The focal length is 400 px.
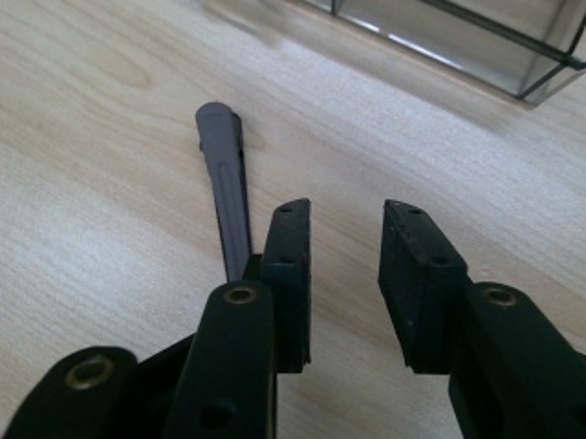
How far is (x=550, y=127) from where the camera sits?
133 millimetres

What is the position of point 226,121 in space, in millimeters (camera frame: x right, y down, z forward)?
(-21, -31, 128)

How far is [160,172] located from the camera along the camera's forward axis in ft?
0.465

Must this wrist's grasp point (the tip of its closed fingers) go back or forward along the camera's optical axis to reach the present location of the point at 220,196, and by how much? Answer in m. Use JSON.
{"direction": "forward", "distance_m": 0.020}

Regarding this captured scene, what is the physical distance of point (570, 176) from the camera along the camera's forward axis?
5.15 inches

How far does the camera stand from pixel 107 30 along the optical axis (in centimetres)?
14.9

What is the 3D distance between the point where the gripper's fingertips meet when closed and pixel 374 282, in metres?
0.028

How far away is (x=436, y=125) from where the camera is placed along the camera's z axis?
0.136 meters

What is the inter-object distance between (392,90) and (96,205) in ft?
0.366

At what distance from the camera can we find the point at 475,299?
0.068 metres

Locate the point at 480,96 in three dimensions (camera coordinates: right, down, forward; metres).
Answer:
(0.066, -0.043, 0.136)

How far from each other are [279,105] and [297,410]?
0.104 m

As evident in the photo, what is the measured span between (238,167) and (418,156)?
0.061 metres

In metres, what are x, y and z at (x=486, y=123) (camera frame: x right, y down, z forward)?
(0.067, -0.034, 0.135)

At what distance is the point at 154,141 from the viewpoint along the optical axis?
143 millimetres

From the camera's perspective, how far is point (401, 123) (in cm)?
13.7

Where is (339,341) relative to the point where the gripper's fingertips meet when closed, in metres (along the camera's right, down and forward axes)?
(0.001, 0.034, 0.020)

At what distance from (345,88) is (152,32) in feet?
0.241

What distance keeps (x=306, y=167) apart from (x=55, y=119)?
9.2cm

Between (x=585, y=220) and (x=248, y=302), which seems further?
(x=585, y=220)

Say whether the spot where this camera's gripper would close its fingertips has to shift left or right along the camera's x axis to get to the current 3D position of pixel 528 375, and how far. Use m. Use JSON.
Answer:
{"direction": "right", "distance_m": 0.017}

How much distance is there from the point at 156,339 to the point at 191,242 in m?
0.034

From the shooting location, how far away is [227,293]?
0.237ft

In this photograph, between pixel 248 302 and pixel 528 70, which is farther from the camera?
pixel 528 70

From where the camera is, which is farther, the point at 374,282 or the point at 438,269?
the point at 374,282
